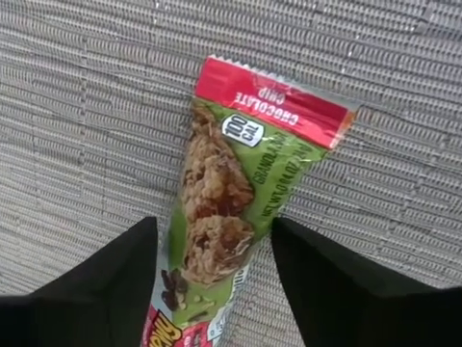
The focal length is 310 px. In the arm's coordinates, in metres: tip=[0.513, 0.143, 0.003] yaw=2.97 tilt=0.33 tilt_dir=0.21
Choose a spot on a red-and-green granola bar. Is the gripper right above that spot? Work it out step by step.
Red-and-green granola bar: at (244, 183)
Going straight down, the gripper lands at: (217, 227)
Offset right in the image ≈ 0.009 m
Offset up in the image ≈ 0.025 m
Image right, in the arm's axes = (cos(yaw), sin(yaw)) = (cos(2.97), sin(2.97)) = (-0.985, 0.171)
Image up, in the arm's axes = (-sin(yaw), cos(yaw)) = (-0.171, -0.985)
Move = offset right × image right + offset up × image up = 0.009 × (-0.985, 0.171) + 0.025 × (-0.171, -0.985) = (-0.013, -0.023) m
Target = tip + move = (0.513, 0.143) + (-0.013, -0.023) = (0.500, 0.120) m
Length of the move = √((-0.013)² + (-0.023)²) = 0.026 m
Lined up (within 0.02 m)? 0.026 ≥ 0.02, so no
